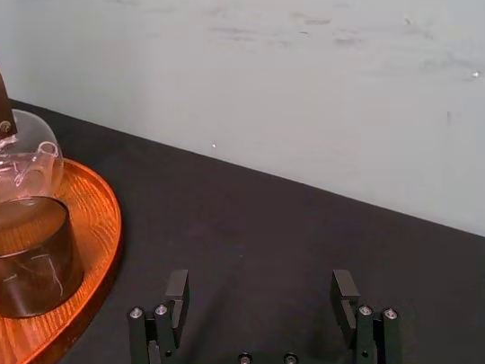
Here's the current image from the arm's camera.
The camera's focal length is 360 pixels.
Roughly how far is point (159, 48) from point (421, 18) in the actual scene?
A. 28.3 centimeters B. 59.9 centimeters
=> A. 28.3 centimeters
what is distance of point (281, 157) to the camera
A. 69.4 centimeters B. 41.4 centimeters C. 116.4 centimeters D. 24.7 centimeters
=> B. 41.4 centimeters
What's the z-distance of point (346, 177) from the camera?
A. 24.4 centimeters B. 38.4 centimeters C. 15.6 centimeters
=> B. 38.4 centimeters
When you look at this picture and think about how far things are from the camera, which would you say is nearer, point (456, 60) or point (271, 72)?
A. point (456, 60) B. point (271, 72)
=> A. point (456, 60)
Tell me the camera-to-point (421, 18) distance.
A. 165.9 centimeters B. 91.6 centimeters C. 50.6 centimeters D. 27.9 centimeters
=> D. 27.9 centimeters
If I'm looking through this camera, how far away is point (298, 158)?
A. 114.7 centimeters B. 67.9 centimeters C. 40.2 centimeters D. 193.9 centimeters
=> C. 40.2 centimeters
